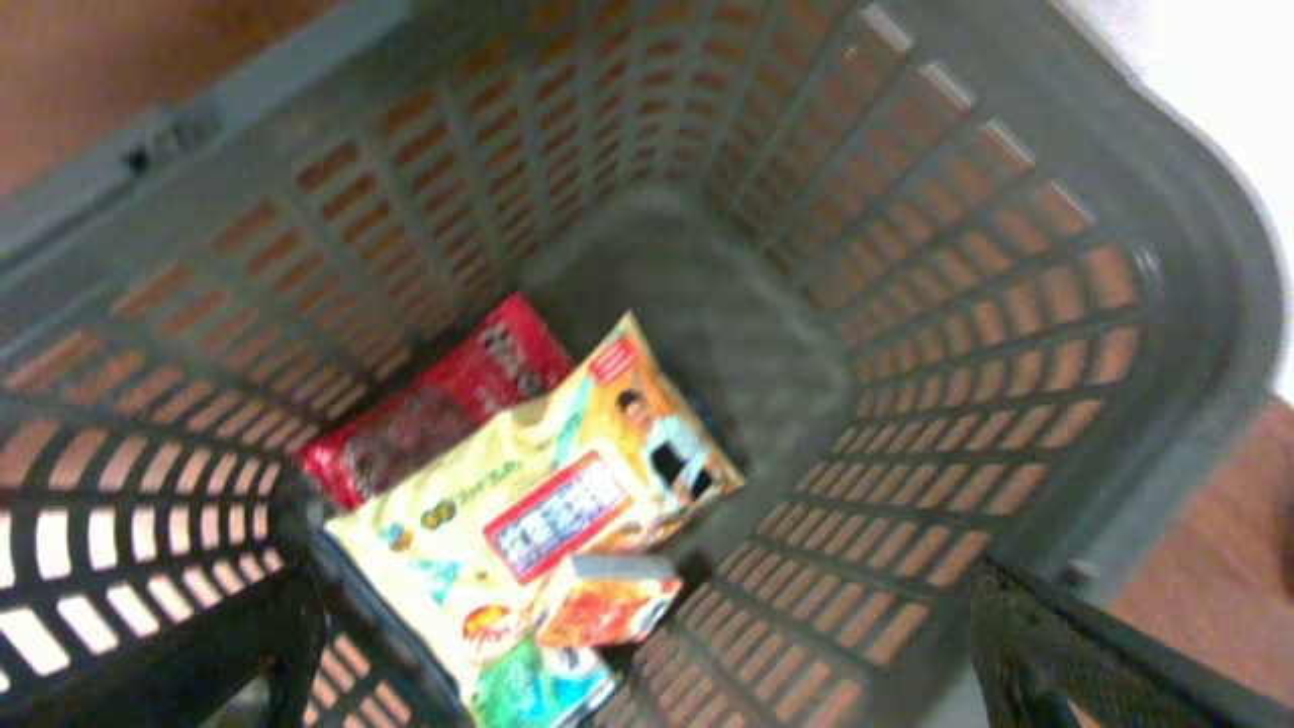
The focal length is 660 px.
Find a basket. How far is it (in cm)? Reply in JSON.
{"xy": [933, 253], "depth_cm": 34.4}
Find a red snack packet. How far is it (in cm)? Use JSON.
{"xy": [510, 362], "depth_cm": 41.5}
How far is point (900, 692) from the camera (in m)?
0.204
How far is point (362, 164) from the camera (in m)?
0.252
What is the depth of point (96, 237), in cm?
19.2
